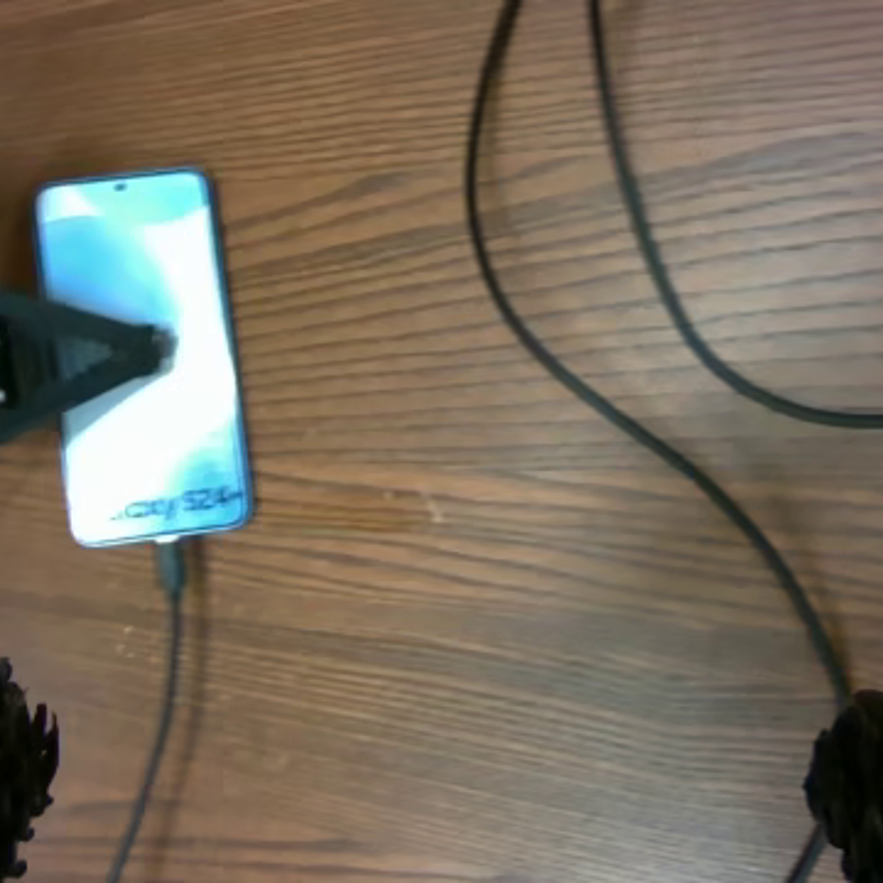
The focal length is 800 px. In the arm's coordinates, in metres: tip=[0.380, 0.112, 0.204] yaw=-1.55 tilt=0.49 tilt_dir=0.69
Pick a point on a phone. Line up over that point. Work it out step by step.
Phone: at (155, 474)
Spot straight below the gripper: (635, 507)
Gap right in the picture ≈ -0.208 m
Gap up in the picture ≈ 0.005 m
Picture right, in the arm's axes = (cos(yaw), sin(yaw)) = (cos(-1.55), sin(-1.55)) = (0.021, -1.000)
Picture up, in the arm's axes = (-sin(yaw), cos(yaw)) = (1.000, 0.021)
Move = gap right × picture right + gap up × picture up = -0.208 × (0.021, -1.000) + 0.005 × (1.000, 0.021) = (0.001, 0.208) m
New position = tip + move = (0.380, 0.112) + (0.001, 0.208) = (0.381, 0.320) m
Length of the move = √(0.001² + 0.208²) = 0.208 m
Lined up to begin with (within 0.02 m)? 0.208 ≥ 0.02, so no
